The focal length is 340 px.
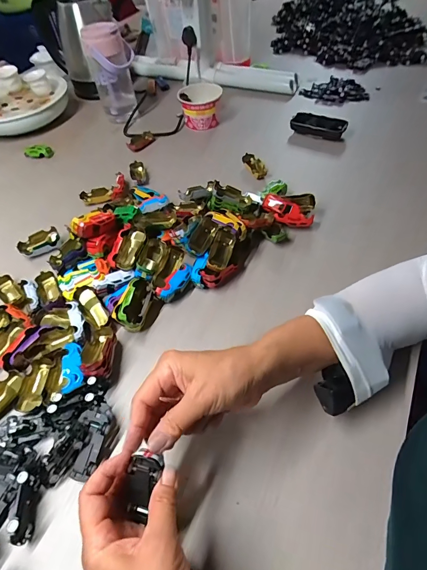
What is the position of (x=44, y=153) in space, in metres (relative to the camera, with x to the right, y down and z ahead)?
(-0.366, -0.283, 0.746)

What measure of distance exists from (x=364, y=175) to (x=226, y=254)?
0.404 metres

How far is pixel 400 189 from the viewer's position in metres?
0.748

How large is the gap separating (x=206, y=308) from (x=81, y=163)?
1.554 feet

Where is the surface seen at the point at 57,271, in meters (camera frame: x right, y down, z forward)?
(-0.234, -0.020, 0.517)

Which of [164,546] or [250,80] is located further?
[250,80]

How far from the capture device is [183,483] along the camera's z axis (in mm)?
339

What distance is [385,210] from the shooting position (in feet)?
2.573

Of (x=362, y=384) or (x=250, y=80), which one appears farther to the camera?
(x=250, y=80)

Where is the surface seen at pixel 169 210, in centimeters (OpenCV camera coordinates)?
(-7.4, -12.4, 57.4)

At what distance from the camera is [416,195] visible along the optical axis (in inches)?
29.72

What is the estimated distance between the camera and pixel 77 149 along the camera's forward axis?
2.509 ft

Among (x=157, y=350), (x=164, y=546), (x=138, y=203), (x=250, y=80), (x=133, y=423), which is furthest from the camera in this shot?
(x=250, y=80)

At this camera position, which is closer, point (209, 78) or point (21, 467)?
point (21, 467)

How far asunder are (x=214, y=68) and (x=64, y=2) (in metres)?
0.370

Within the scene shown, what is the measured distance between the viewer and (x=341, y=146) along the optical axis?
650 mm

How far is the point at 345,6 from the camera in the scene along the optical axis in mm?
726

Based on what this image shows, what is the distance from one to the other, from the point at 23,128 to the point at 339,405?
87.9cm

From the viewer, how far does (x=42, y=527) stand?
0.330 m

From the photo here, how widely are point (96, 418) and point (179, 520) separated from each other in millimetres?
129

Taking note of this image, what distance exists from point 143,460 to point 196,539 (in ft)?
0.311

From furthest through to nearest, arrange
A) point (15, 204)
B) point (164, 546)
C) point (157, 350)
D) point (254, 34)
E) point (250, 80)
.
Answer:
point (254, 34) > point (250, 80) > point (15, 204) > point (157, 350) > point (164, 546)

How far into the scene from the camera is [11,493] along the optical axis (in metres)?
0.336
